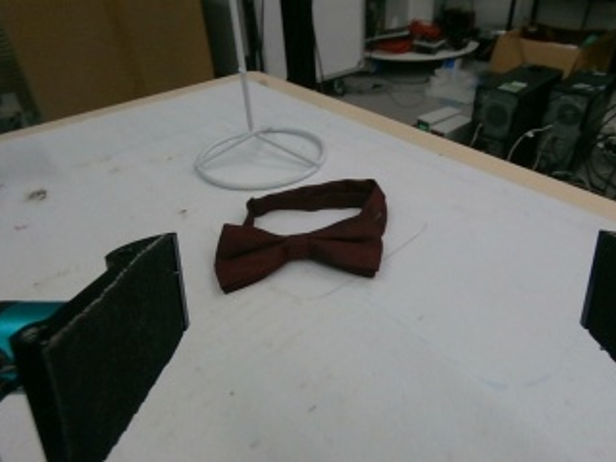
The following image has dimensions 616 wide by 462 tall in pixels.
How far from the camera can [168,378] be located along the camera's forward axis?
23.7 cm

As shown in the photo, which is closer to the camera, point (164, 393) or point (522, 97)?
point (164, 393)

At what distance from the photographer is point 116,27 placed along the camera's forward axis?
1.714 metres

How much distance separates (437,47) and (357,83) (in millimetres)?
612

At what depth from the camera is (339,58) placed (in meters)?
2.474

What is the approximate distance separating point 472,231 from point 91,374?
30.4 centimetres

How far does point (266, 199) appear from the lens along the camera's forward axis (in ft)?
1.184

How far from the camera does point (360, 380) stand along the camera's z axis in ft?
0.739

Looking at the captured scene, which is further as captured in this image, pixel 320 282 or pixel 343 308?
pixel 320 282

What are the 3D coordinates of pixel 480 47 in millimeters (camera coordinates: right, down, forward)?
(1243, -1325, 2917)

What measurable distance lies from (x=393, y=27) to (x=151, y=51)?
1850mm

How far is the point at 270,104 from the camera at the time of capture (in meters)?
0.584

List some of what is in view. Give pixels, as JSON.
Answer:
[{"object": "bow tie", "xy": [307, 241]}]

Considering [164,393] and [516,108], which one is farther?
[516,108]

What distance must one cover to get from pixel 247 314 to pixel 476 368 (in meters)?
0.141

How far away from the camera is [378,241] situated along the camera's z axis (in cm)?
30.3

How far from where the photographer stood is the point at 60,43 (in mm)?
1675

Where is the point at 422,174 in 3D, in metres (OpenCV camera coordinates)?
(0.112, -0.055, 0.401)
